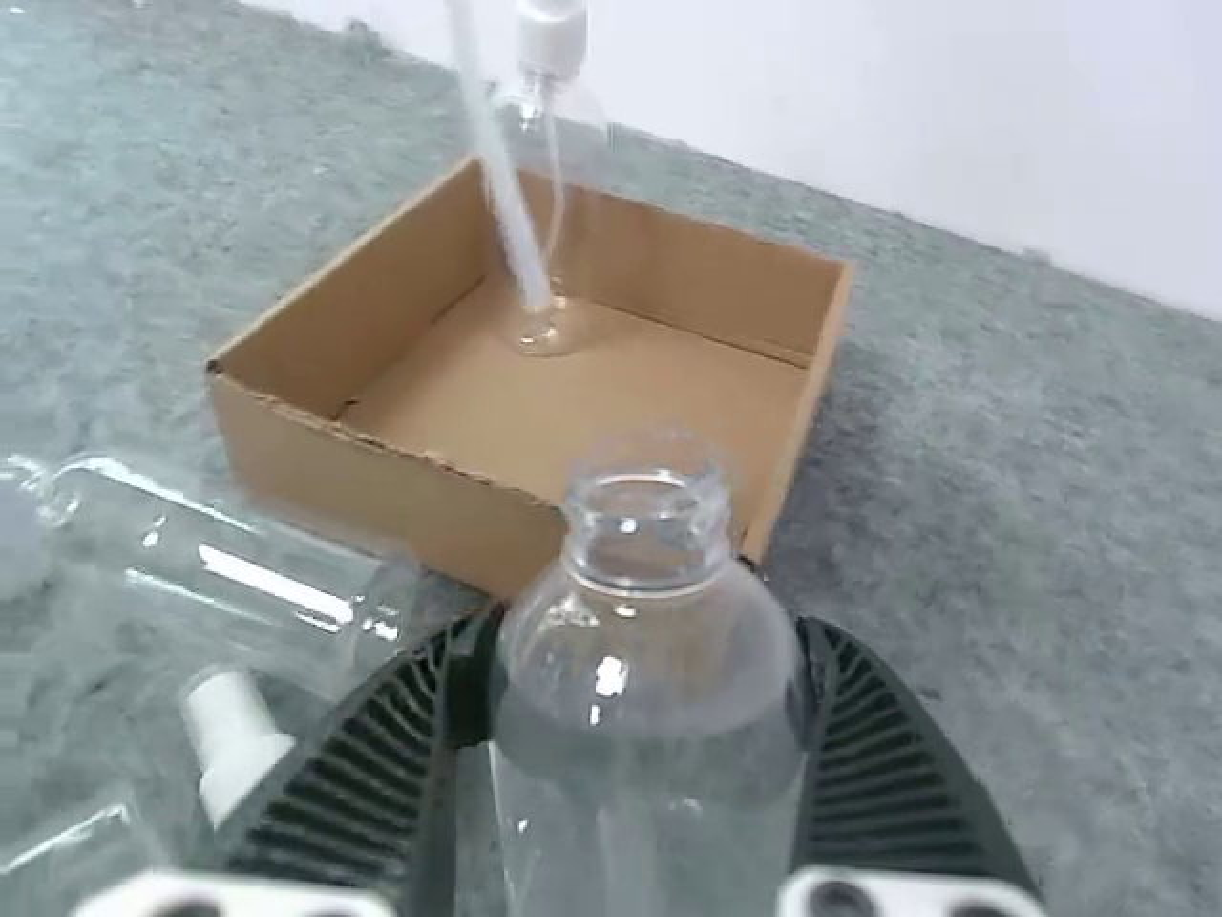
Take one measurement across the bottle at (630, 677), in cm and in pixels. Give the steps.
Real size ~ 4.1 cm
Opposite edges: (493, 677), (800, 677)
Apparent size = 800 - 493 = 307 px
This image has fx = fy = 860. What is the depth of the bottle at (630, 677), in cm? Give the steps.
Distance = focal length * real size / apparent size = 860 * 4.1 / 307 = 11.5 cm
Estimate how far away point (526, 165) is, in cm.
29.0
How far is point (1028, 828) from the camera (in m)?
0.217
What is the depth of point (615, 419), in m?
0.310
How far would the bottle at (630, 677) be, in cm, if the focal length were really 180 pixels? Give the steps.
Distance = focal length * real size / apparent size = 180 * 4.1 / 307 = 2.4 cm
